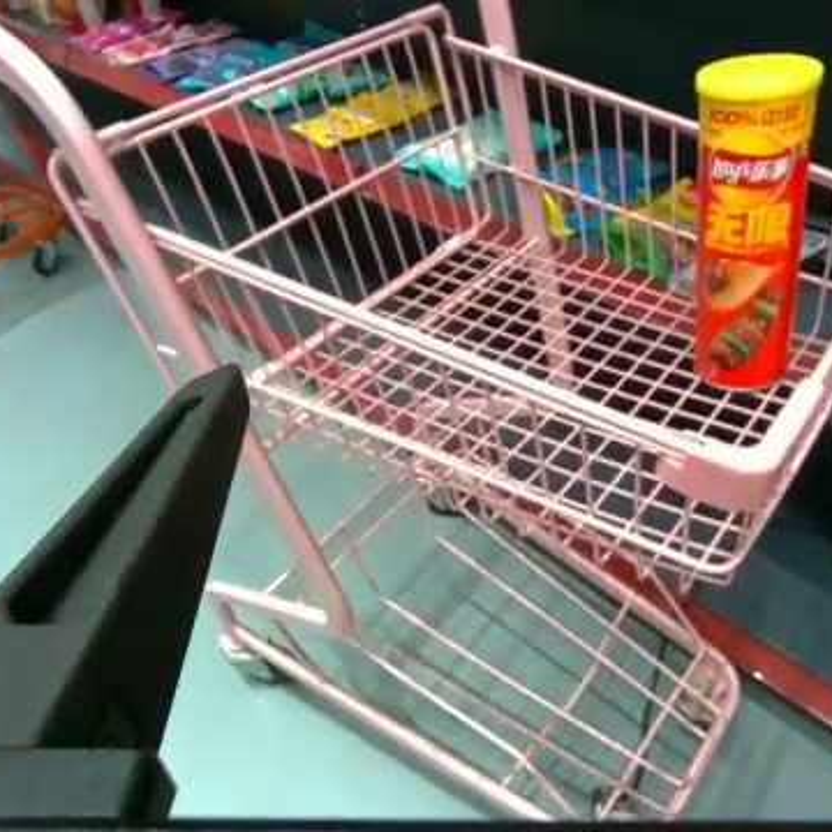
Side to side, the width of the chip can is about 6.1 cm.
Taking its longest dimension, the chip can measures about 20.9 cm.
